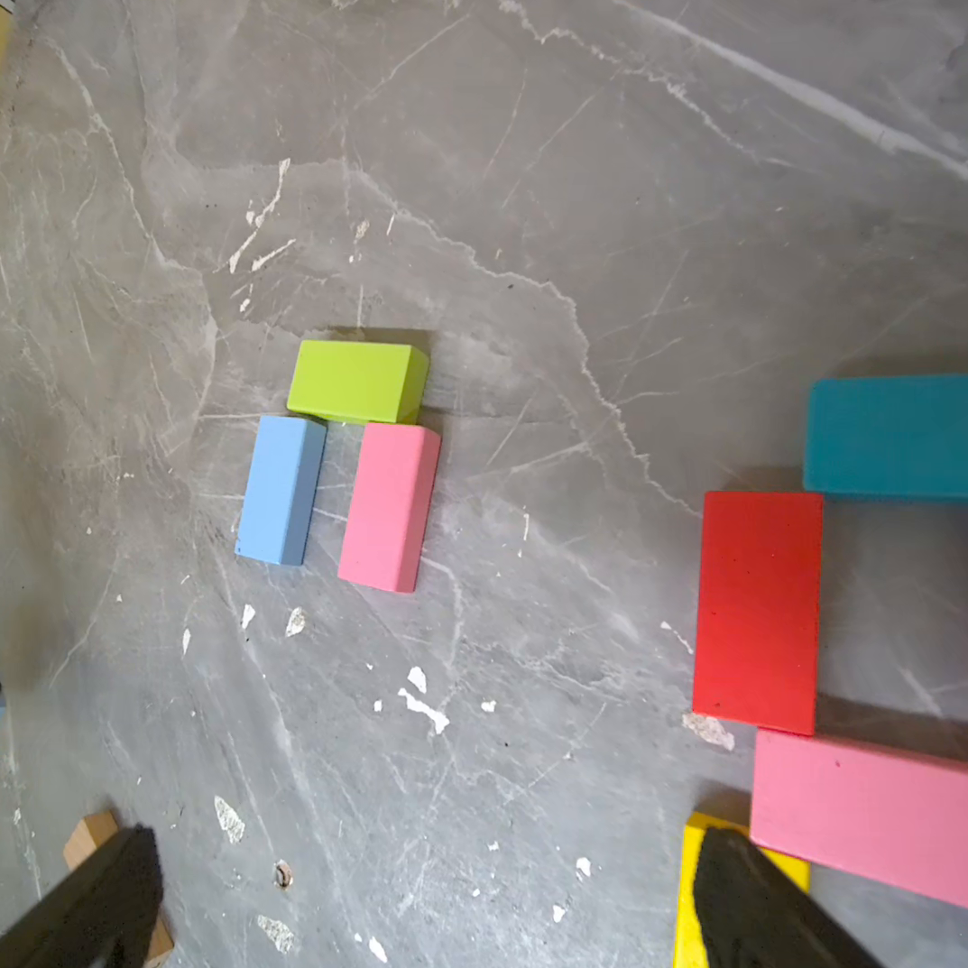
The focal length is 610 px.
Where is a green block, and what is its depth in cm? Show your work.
Location: (355, 382)
Endpoints: (355, 422), (360, 342)
Size in pixels = √((360 − 355)² + (422 − 342)²) = 80 px
Physical size ≈ 3.1 cm
Depth = focal length × physical size / size in pixels = 610 × 3.1 / 80 = 23.6 cm
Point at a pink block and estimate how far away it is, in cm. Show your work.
Location: (915, 821)
Endpoints: (893, 885), (931, 757)
Size in pixels = √((931 − 893)² + (885 − 757)²) = 134 px
Physical size ≈ 3.0 cm
Depth = focal length × physical size / size in pixels = 610 × 3.0 / 134 = 13.7 cm
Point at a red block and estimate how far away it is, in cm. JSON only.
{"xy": [759, 607], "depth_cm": 16.7}
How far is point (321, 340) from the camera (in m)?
0.280
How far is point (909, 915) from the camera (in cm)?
15.5
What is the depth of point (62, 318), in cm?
39.4
